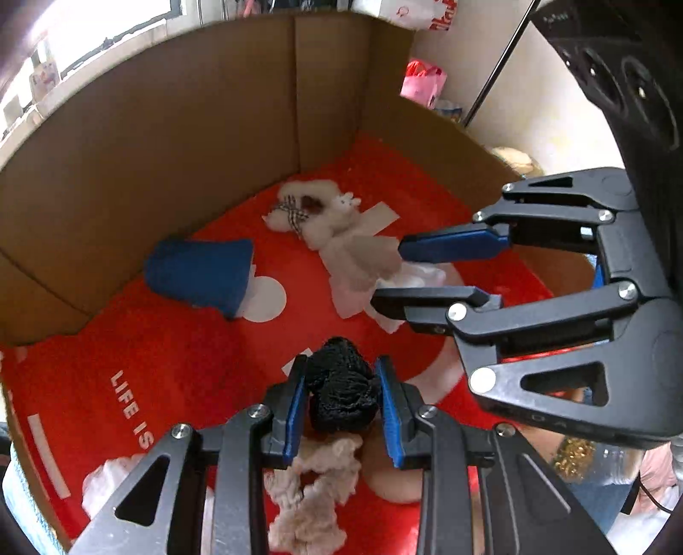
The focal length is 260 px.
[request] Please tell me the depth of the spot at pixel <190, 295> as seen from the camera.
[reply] 140 millimeters
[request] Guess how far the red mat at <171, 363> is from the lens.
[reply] 134 millimeters
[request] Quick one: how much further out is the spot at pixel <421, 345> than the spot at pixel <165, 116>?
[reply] 65 millimeters
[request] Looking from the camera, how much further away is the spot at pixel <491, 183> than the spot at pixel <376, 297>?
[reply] 26 millimeters
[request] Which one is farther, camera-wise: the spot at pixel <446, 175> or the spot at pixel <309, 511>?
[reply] the spot at pixel <446, 175>
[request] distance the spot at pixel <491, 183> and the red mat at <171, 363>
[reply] 238 millimeters
